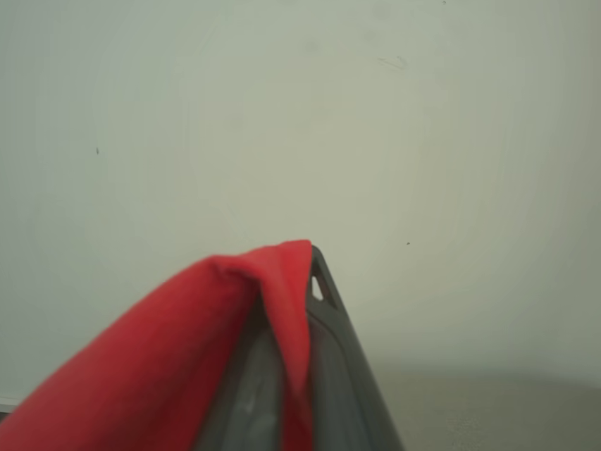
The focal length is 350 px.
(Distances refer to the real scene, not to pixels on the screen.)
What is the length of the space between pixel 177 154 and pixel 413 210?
346mm

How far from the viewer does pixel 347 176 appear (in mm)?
486

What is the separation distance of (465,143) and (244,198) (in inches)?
12.65

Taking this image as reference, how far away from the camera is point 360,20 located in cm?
43.0

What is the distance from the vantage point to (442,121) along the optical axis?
46.5 centimetres

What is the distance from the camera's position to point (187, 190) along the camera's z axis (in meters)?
0.489

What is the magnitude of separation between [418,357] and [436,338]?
4.8 cm

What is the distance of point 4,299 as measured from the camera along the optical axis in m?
0.539

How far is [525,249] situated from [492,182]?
13.0 centimetres

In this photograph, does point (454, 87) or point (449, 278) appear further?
point (449, 278)

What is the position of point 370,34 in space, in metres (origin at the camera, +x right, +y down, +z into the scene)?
(0.089, -0.239, 0.435)

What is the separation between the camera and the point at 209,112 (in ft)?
1.511

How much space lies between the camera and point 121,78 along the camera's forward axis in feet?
1.469

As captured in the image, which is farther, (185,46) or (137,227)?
(137,227)

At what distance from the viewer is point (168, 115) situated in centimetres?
46.1

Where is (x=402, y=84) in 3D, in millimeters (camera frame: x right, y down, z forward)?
(135, -185, 452)

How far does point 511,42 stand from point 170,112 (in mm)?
452

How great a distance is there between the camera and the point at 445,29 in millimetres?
433

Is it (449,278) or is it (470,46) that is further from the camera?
(449,278)

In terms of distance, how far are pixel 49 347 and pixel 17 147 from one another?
0.328 metres

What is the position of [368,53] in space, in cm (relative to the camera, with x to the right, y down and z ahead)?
(8.7, -21.9, 44.1)
